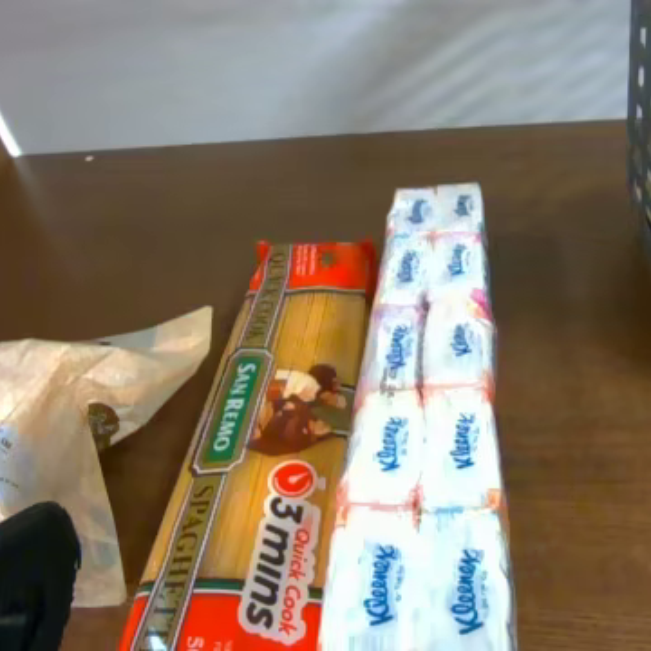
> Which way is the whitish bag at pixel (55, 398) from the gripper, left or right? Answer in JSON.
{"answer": "left"}
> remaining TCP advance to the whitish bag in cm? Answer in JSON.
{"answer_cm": 16.4}
